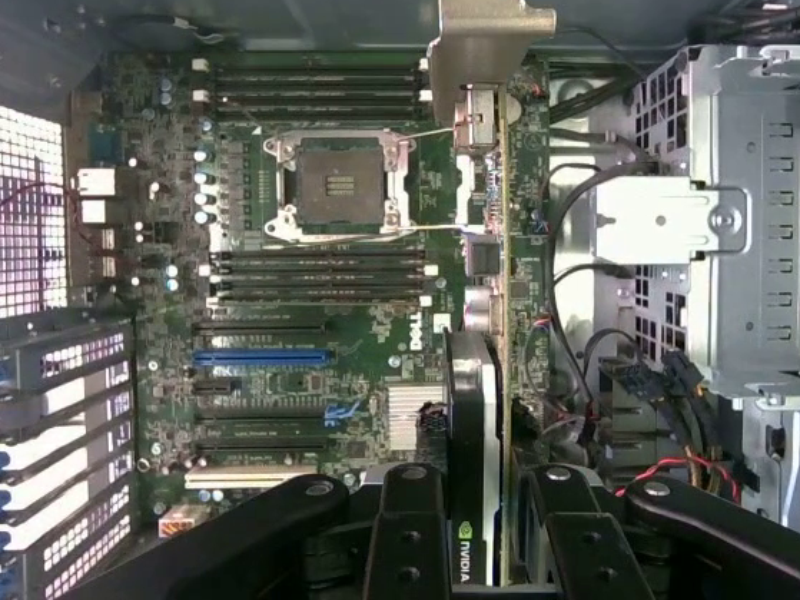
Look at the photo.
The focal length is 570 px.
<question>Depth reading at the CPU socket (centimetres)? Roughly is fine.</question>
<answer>The camera is separated from the CPU socket by 38 centimeters.</answer>
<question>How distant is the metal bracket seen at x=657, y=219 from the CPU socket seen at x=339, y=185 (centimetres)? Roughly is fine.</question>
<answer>The real-world distance between the CPU socket seen at x=339, y=185 and the metal bracket seen at x=657, y=219 is approximately 20 centimeters.</answer>
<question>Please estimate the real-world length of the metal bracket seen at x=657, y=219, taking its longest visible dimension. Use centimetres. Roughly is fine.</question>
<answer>Lengthwise, the metal bracket seen at x=657, y=219 comes in at around 8 centimeters.</answer>
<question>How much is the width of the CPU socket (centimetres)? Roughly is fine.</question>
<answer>Side to side, the width of the CPU socket is about 9 centimeters.</answer>
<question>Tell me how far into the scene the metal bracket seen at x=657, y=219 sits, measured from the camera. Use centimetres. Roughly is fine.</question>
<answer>The metal bracket seen at x=657, y=219 sits 31 centimeters from the camera.</answer>
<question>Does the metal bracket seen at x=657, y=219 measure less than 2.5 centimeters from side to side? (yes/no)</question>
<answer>no</answer>
